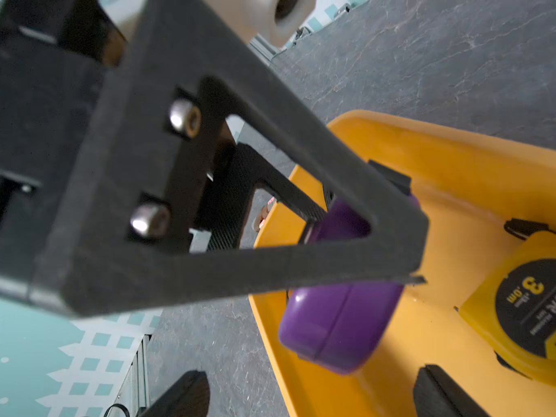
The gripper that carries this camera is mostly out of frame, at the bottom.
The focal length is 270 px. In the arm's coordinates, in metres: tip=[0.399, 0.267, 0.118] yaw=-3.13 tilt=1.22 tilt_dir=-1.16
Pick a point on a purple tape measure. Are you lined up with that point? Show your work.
Purple tape measure: pixel (336, 318)
Where the gripper would land, going straight down: (445, 407)
Error right in the image ≈ 0.022 m, after correcting for the viewing angle (in raw pixels, the point is left of the landing spot)
Error up in the image ≈ 0.016 m
Image right, in the arm's axes = (cos(yaw), sin(yaw)) = (cos(-3.13), sin(-3.13)) = (-1.000, -0.012)
Image up, in the arm's axes = (-sin(yaw), cos(yaw)) = (0.012, -1.000)
Move = error right * image right + error up * image up = 0.022 * (-1.000, -0.012) + 0.016 * (0.012, -1.000) = (-0.022, -0.016) m
Target = tip + move = (0.399, 0.267) + (-0.022, -0.016) = (0.377, 0.251) m
Length of the move = sqrt((-0.022)^2 + (-0.016)^2) = 0.027 m
Lined up (within 0.02 m)? 0.027 >= 0.02, so no
